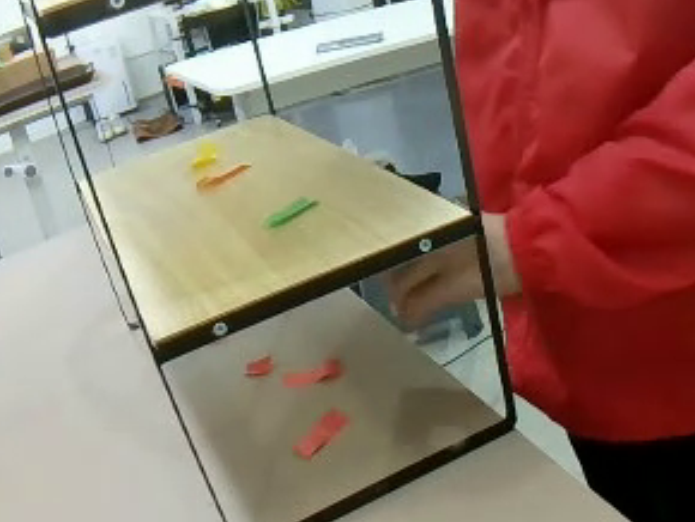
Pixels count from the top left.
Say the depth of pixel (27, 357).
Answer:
Approx. 86.6cm
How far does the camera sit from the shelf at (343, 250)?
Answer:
Approx. 50.4cm
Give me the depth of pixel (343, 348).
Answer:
Approx. 73.0cm
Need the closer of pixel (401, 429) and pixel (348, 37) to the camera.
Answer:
Pixel (401, 429)
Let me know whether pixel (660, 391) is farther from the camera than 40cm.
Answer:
Yes
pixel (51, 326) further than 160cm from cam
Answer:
No
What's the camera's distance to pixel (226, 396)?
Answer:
Approx. 70.7cm
